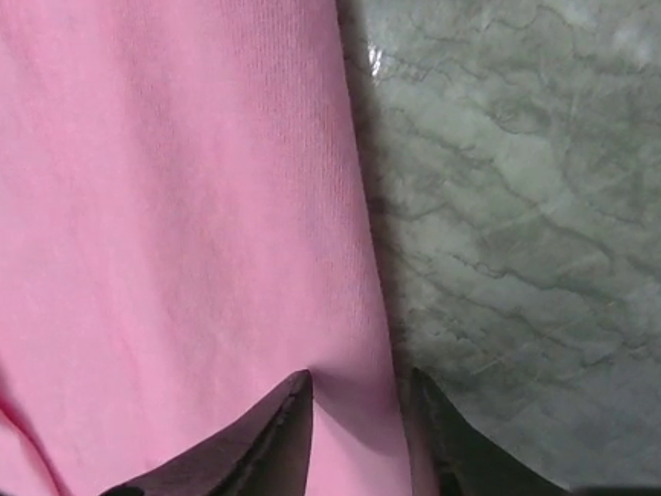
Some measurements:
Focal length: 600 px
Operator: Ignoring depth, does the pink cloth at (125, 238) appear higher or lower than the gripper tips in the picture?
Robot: higher
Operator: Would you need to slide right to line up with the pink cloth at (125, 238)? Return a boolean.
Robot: false
